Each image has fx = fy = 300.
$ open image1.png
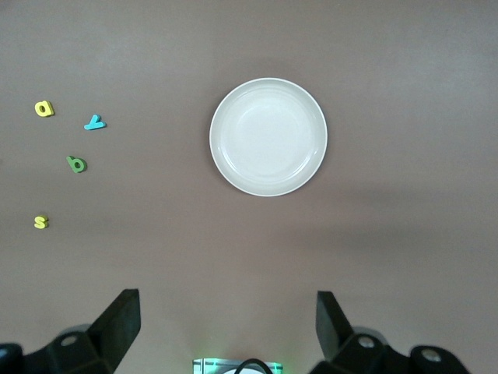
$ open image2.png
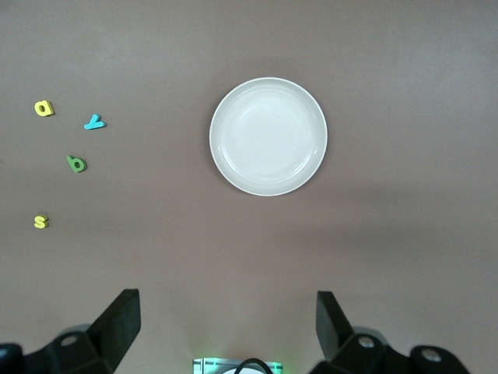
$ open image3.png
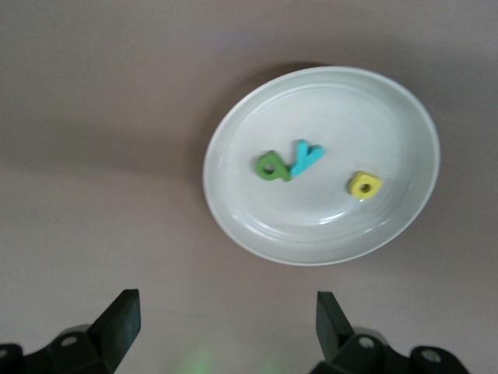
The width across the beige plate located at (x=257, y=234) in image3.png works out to 20 centimeters.
